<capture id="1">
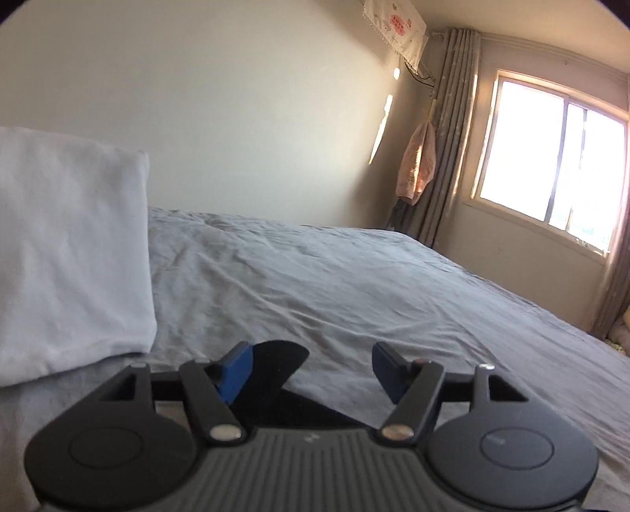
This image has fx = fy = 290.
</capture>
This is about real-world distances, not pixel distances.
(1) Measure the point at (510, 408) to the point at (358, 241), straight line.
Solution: 0.994 meters
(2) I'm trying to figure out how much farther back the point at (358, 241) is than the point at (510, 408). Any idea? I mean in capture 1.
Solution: 0.973 meters
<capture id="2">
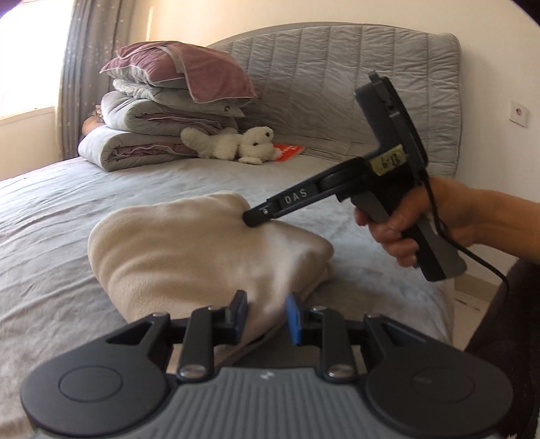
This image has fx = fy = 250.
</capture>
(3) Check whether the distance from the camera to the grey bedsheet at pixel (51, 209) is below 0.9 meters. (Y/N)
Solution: Y
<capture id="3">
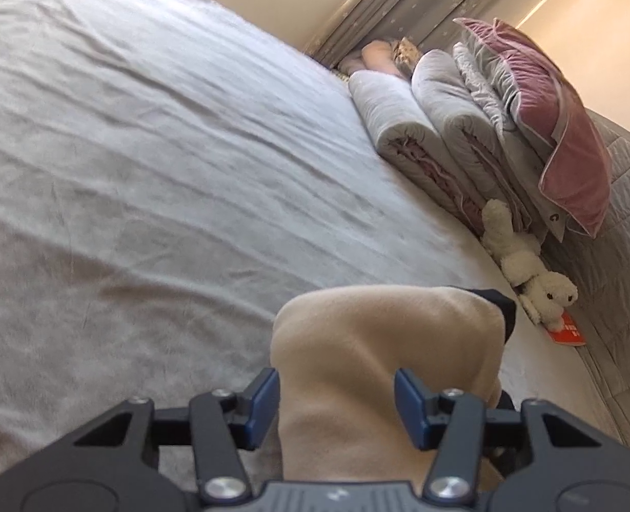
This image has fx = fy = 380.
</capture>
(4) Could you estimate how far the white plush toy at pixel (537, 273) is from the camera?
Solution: 0.764 meters
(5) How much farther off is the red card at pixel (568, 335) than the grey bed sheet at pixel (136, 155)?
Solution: 0.485 meters
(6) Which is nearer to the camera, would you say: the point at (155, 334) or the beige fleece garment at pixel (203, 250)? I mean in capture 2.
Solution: the point at (155, 334)
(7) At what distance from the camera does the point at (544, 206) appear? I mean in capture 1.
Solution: 1.802 meters
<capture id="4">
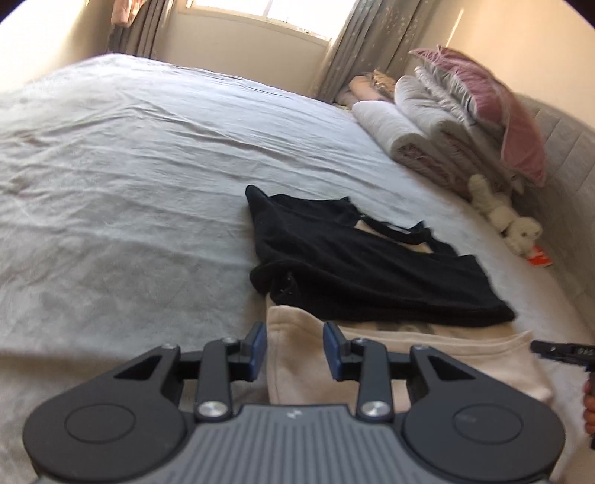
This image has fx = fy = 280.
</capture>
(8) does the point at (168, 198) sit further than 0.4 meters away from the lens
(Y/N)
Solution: N
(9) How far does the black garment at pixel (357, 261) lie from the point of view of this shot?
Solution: 0.278 meters
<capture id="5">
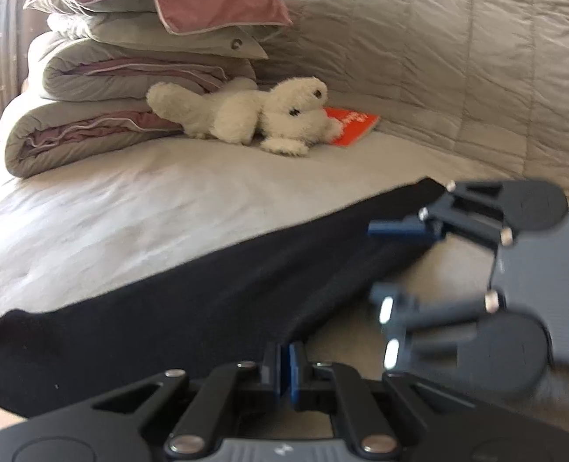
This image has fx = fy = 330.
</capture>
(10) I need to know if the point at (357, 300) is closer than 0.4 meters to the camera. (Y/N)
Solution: Y
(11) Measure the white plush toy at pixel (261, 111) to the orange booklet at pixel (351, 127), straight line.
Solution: 0.184 meters
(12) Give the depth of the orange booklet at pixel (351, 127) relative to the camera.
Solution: 0.610 meters
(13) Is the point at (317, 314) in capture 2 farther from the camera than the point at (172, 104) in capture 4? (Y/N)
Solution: N
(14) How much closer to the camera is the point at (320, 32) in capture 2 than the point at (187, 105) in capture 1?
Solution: 0.269 meters
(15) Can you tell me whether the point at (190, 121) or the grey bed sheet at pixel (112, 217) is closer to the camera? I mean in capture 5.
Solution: the grey bed sheet at pixel (112, 217)
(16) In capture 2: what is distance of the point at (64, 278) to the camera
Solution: 0.206 meters
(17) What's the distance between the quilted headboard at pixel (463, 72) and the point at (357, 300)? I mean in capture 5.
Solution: 0.601 meters
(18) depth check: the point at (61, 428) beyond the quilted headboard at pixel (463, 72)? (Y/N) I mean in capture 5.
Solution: N
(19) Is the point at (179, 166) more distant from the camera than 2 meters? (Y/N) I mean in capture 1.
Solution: N
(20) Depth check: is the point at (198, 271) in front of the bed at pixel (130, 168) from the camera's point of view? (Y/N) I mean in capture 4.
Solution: Y
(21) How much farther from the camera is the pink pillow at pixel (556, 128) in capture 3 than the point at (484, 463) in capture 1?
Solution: 0.600 meters
